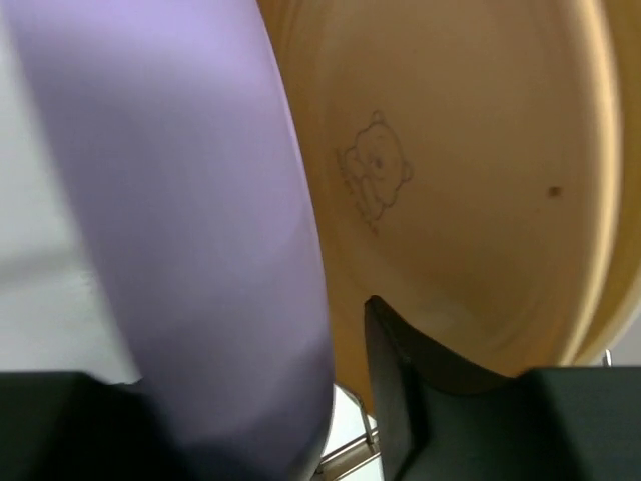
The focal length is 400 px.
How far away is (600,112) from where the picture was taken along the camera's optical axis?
8.2cm

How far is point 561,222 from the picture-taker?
0.10 metres

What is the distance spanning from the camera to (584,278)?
93 millimetres

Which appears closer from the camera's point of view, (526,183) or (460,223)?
(526,183)

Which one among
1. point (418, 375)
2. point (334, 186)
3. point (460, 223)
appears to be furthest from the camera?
point (334, 186)

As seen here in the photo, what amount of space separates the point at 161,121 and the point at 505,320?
0.357 feet

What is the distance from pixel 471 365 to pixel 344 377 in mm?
99

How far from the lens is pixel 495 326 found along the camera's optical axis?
0.406ft

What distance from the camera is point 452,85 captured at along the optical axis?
11.6 cm

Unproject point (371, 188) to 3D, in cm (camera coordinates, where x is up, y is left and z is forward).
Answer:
(2.3, -1.8, 16.1)

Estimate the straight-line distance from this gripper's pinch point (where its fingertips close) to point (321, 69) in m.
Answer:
0.10

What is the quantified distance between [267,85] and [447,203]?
77 millimetres

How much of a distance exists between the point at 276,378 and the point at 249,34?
2.50 inches

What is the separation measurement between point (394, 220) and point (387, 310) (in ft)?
0.14

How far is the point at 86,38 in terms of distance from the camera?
5.1 centimetres

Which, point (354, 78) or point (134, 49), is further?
point (354, 78)

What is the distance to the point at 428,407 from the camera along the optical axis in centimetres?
6.0

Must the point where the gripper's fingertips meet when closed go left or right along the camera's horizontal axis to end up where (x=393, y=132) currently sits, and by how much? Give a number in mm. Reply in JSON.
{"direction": "right", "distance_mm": 26}

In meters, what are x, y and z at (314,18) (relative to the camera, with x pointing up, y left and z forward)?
(0.093, 0.005, 0.161)

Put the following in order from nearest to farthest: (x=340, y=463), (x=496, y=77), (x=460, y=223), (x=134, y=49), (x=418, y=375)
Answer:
(x=134, y=49) → (x=418, y=375) → (x=496, y=77) → (x=460, y=223) → (x=340, y=463)

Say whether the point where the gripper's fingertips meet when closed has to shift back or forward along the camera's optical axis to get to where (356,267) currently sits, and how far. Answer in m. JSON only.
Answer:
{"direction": "forward", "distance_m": 0.033}

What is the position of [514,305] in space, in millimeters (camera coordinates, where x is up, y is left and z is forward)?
(-18, -55, 116)

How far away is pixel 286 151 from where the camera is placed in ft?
0.26

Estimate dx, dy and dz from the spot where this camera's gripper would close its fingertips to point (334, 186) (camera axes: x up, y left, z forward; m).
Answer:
(0.049, -0.006, 0.034)

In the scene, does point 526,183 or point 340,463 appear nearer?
point 526,183

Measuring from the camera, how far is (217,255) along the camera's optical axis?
6.4cm

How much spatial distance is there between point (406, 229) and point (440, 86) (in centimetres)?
5.2
